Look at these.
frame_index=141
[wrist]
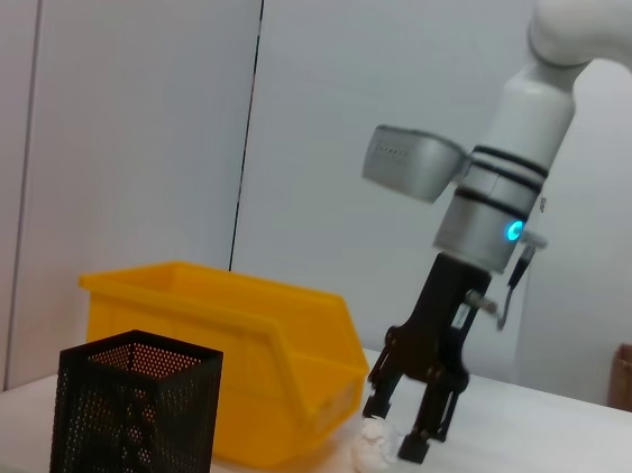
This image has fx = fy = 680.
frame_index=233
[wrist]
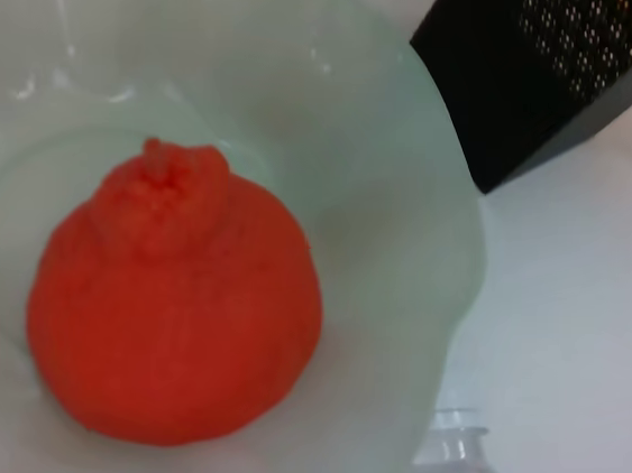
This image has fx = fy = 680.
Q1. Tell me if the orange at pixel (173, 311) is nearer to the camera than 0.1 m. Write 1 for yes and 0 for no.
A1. 0

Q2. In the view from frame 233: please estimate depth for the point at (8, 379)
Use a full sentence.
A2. Relative to the camera, the point at (8, 379) sits at a depth of 0.207 m.

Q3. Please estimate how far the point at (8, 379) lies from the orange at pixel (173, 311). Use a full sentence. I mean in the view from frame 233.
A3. A string stretched from the point at (8, 379) to the orange at pixel (173, 311) would measure 0.076 m.

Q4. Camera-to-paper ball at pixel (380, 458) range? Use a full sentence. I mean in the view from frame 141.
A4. The paper ball at pixel (380, 458) lies at roughly 0.511 m from the camera.

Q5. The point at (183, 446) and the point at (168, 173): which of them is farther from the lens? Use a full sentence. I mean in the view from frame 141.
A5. Between the point at (183, 446) and the point at (168, 173), the greater distance from the camera belongs to the point at (168, 173).

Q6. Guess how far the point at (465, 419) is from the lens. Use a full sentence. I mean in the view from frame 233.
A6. The z-distance from the camera to the point at (465, 419) is 0.248 m.

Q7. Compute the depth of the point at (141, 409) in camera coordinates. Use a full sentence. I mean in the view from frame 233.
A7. The point at (141, 409) sits 0.173 m from the camera.

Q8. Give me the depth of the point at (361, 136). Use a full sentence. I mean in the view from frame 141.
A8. The point at (361, 136) appears at a camera distance of 0.896 m.

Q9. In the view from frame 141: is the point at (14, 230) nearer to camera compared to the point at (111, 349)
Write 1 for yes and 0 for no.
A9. 0

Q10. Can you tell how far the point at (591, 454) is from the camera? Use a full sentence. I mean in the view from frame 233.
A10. From the lens, the point at (591, 454) is about 0.258 m away.

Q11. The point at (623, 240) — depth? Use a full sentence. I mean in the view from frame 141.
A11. Relative to the camera, the point at (623, 240) sits at a depth of 2.393 m.

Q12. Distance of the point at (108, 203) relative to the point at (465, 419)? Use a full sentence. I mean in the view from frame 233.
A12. The Euclidean distance from the point at (465, 419) to the point at (108, 203) measures 0.152 m.

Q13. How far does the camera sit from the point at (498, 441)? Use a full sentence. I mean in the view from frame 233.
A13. The point at (498, 441) is at a depth of 0.249 m.

